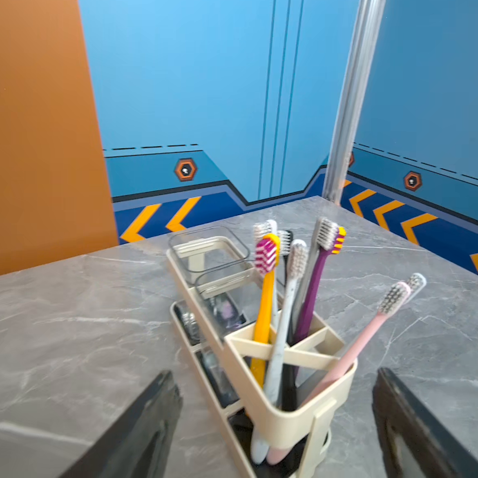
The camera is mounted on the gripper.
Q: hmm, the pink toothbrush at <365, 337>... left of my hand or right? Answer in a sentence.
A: Measured against the claw, the pink toothbrush at <365, 337> lies right.
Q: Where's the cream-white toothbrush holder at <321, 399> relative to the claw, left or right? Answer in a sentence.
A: The lateral correction needed for the cream-white toothbrush holder at <321, 399> is to the right.
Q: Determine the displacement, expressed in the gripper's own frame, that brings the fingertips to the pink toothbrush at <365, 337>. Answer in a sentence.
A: Measured from the fingertips in the end effector's frame, the pink toothbrush at <365, 337> lies 5.9 centimetres to the right, 5.5 centimetres down and 7.0 centimetres forward.
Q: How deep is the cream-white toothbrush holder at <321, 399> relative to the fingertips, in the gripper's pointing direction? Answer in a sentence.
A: The fingertips would come level with the cream-white toothbrush holder at <321, 399> after a forward move of 5.1 centimetres.
